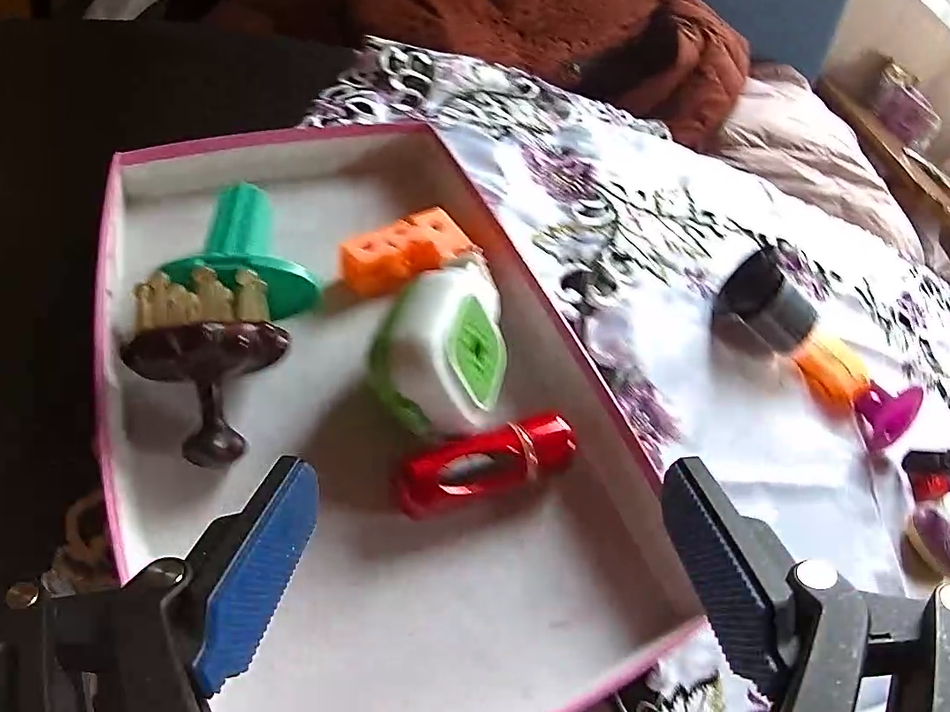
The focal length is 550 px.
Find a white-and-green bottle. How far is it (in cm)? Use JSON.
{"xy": [448, 349], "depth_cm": 18.8}
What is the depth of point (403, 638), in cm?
16.3
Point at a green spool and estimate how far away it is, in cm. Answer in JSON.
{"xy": [239, 244], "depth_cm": 20.9}
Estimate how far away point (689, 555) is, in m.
0.090
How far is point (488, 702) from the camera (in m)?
0.154
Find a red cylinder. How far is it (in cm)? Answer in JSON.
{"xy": [484, 464], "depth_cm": 19.2}
